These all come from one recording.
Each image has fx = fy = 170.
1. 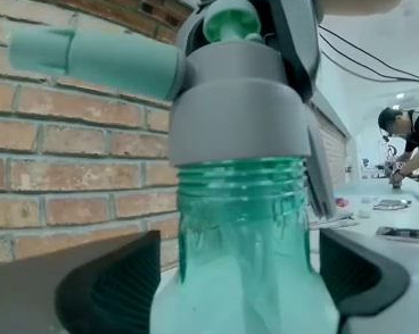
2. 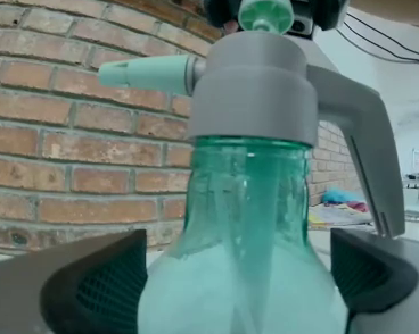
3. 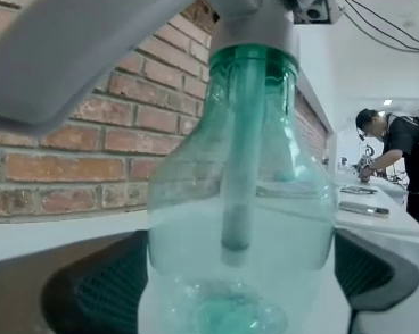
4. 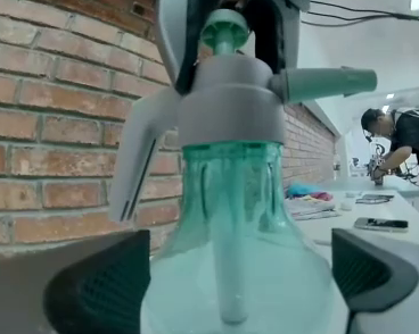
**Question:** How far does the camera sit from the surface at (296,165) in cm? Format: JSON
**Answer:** {"result_cm": 104.5}

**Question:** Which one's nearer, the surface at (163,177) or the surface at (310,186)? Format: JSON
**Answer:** {"result": "surface at (163,177)"}

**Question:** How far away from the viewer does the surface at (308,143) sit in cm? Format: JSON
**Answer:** {"result_cm": 128.1}

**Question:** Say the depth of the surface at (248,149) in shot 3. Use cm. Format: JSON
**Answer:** {"result_cm": 7.9}

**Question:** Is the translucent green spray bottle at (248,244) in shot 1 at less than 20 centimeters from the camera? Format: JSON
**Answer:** {"result": true}

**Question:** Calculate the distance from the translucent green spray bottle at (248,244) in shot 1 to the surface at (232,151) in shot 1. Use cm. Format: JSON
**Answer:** {"result_cm": 4.7}

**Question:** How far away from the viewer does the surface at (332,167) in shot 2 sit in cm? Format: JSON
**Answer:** {"result_cm": 85.2}

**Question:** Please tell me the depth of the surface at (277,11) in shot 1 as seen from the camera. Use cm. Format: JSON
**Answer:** {"result_cm": 7.2}

